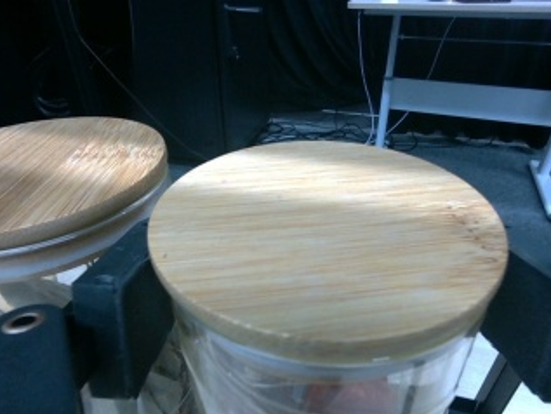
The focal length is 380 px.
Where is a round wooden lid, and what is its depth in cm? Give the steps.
Location: (329, 246)
Edges: (152, 253), (506, 253)
Span in the image = 506 - 152 = 354 px
Actual span ≈ 6.3 cm
Distance = focal length × actual span / span in the image = 380 × 6.3 / 354 = 6.8 cm
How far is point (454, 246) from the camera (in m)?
0.068
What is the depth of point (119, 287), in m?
0.064
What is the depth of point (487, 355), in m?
0.245
